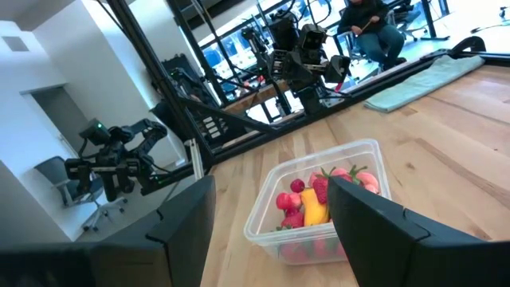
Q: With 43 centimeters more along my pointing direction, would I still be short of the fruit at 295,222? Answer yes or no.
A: No
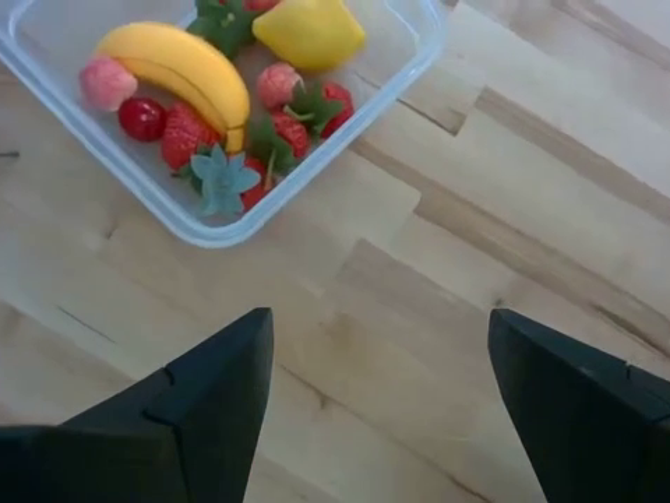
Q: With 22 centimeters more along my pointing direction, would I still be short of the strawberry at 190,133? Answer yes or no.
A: No
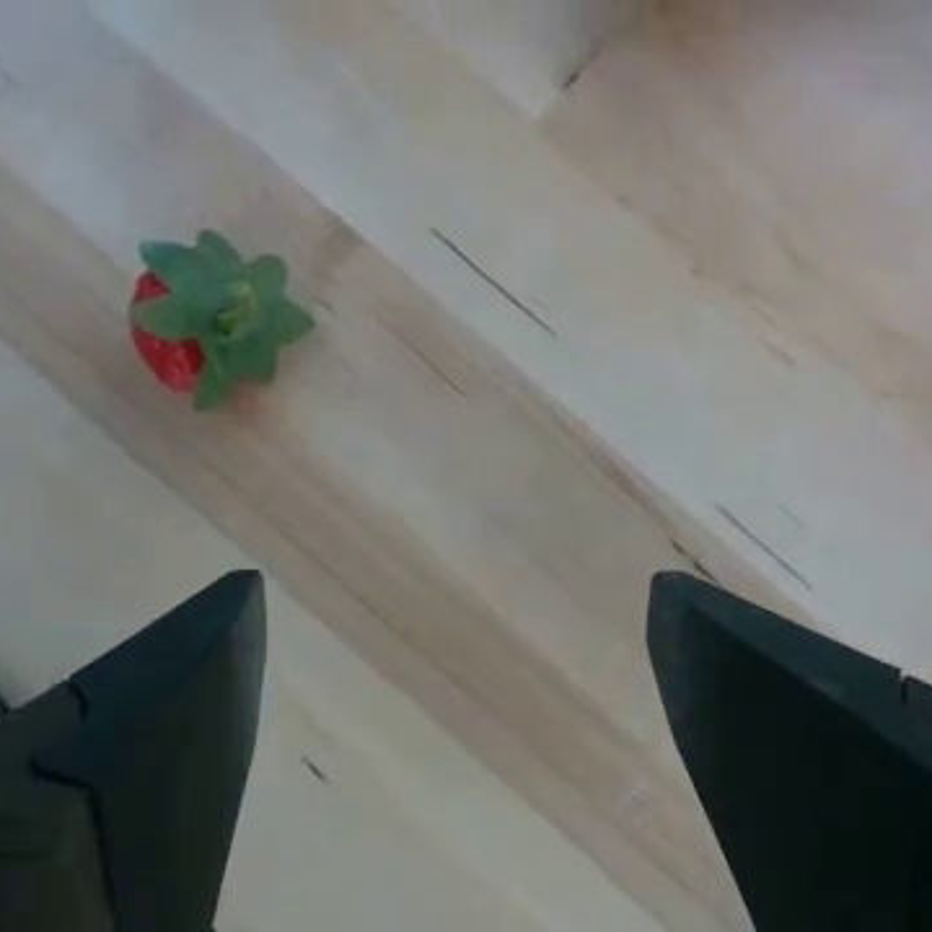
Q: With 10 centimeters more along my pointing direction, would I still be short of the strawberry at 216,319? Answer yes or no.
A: No
